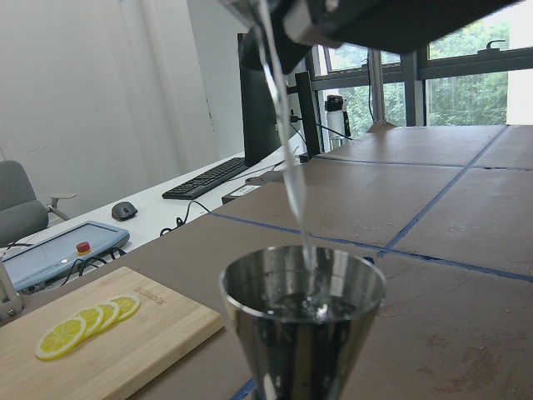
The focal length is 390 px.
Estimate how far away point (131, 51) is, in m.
2.516
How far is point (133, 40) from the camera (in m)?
2.475
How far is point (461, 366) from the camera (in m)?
0.342
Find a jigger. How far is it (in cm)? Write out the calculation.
Pixel: (296, 350)
Edges: (232, 322), (371, 322)
Apparent size = 371 − 232 = 139 px
True size ≈ 5.7 cm
Depth = focal length × true size / apparent size = 390 × 5.7 / 139 = 16.0 cm
